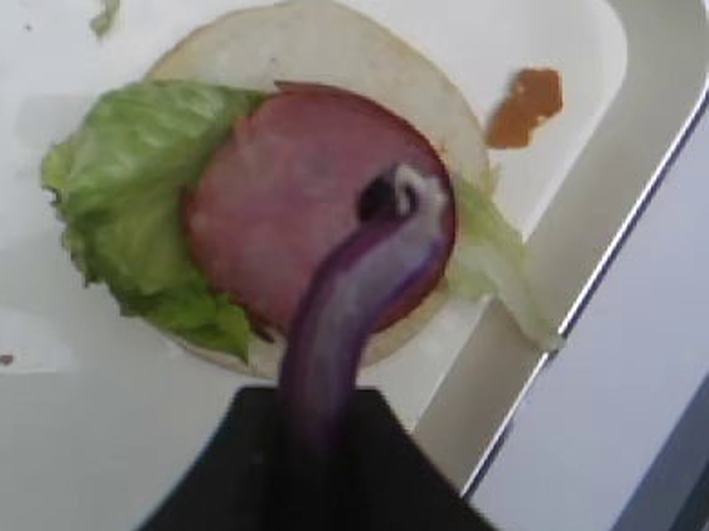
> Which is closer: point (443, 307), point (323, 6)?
It's point (323, 6).
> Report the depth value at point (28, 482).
Maybe 8.5 inches.
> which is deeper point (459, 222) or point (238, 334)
Point (459, 222) is the more distant one.
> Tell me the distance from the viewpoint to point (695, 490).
Estimated at 19.1 inches.
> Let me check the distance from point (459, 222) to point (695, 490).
~13.3 inches
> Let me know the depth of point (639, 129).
Estimated at 9.1 inches.
